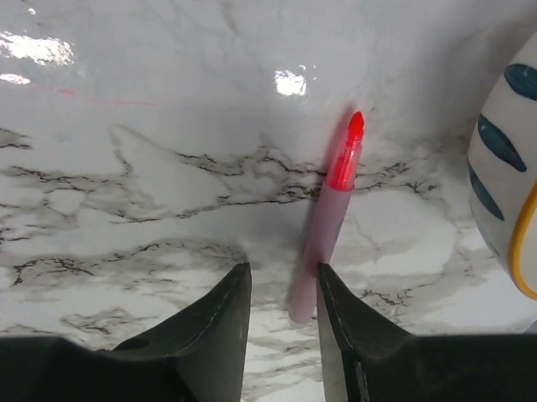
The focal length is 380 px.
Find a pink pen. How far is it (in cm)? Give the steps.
Location: (331, 206)
Edges: (312, 212), (343, 221)
Size in pixels = sqrt((343 - 312)**2 + (221 - 212)**2) = 32 px
Actual size ~ 1.2 cm
Depth = focal length * actual size / size in pixels = 380 * 1.2 / 32 = 14.2 cm
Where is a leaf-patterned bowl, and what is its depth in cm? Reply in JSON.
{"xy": [534, 181], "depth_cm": 8.9}
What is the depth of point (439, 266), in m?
0.192
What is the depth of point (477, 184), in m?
0.114
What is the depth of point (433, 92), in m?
0.124
